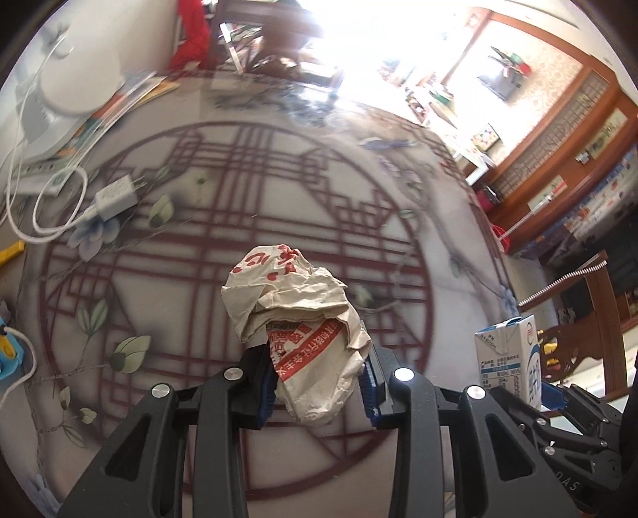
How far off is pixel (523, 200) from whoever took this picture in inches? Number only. 64.6
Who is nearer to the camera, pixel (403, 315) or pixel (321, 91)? pixel (403, 315)
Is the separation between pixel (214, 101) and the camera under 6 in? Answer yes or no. No.
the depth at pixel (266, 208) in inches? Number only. 9.4
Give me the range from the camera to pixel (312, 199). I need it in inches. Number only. 10.4
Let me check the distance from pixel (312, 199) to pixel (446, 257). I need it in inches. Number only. 7.6
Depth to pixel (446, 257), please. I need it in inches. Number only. 11.8
